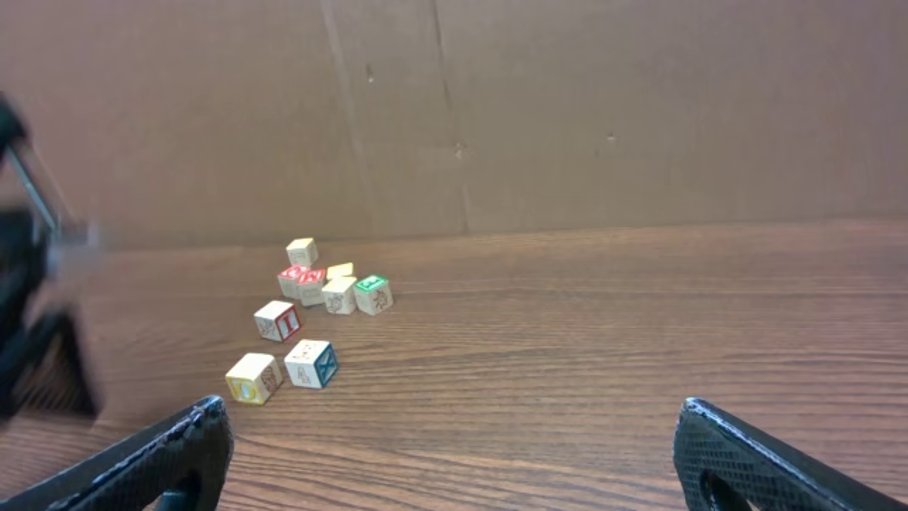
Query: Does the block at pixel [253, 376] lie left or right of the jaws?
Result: My answer: left.
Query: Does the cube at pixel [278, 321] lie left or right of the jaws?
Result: My answer: left.
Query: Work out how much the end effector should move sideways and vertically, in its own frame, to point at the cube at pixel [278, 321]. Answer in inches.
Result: To line the gripper up with the cube at pixel [278, 321] in its own frame, it should move 7.0 in left and 7.4 in down.
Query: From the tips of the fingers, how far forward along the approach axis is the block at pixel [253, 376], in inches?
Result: 9.2 in ahead.
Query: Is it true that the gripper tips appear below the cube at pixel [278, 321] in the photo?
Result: Yes.
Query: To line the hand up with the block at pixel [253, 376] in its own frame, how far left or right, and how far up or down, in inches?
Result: It's 6.6 in left and 7.2 in down in the gripper's frame.
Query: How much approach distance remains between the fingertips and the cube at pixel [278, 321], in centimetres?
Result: About 32.6 cm.
